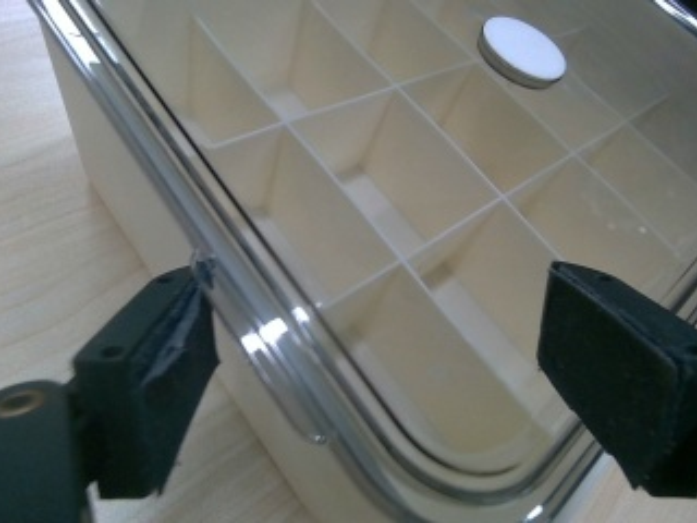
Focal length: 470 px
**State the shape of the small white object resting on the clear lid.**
Round and flat

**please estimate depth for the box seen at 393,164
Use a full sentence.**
The photo places the box seen at 393,164 at a depth of 212 millimetres.

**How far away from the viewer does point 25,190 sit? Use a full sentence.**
From the lens, point 25,190 is about 170 millimetres away.

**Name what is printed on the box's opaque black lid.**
The lid is clear, not opaque black.

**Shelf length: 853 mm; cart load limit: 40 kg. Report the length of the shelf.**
The shelf is 853 mm long.

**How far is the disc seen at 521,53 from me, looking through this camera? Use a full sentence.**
The z-distance from the camera to the disc seen at 521,53 is 181 millimetres.

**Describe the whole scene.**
A cream-colored box divided into a grid of compartments sits on a light wood-look surface, covered by a clear lid. A small round white object rests on the lid. Two dark gripper fingers are visible at the left and right of the view.

